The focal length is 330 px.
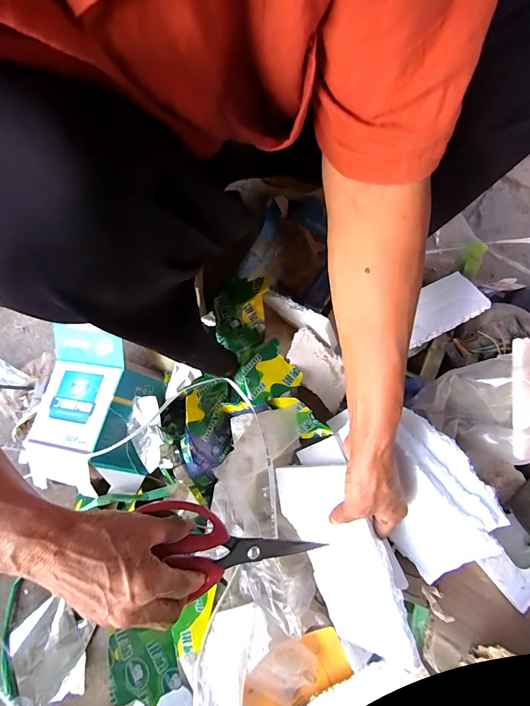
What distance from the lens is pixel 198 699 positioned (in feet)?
1.23

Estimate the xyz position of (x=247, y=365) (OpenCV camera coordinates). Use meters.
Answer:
(-0.022, 0.016, 0.414)

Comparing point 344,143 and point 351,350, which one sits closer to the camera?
point 344,143

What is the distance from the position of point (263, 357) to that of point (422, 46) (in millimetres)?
313

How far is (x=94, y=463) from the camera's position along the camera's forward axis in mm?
396

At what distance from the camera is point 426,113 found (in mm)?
182

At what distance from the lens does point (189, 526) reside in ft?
1.01

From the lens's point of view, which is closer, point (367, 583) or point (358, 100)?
point (358, 100)

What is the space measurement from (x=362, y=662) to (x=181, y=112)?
53.8 cm

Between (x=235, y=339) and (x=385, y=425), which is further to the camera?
(x=235, y=339)

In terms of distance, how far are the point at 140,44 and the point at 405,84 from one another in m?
0.13

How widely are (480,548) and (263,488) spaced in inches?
9.55

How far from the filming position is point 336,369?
433 mm

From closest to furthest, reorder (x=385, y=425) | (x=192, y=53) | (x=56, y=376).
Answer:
(x=192, y=53) < (x=385, y=425) < (x=56, y=376)

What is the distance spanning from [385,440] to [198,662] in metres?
0.36

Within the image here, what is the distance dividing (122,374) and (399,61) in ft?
1.35

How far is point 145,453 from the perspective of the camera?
407mm

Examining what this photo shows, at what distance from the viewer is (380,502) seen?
0.31 metres

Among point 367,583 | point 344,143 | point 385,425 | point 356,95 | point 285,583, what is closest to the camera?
point 356,95

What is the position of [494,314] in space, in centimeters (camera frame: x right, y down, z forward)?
(29.6, -5.0, 42.5)

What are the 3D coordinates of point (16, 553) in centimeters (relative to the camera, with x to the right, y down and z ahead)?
(-16.9, 13.6, 22.4)

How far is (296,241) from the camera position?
54.3 centimetres

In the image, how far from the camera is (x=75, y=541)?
23.6 cm
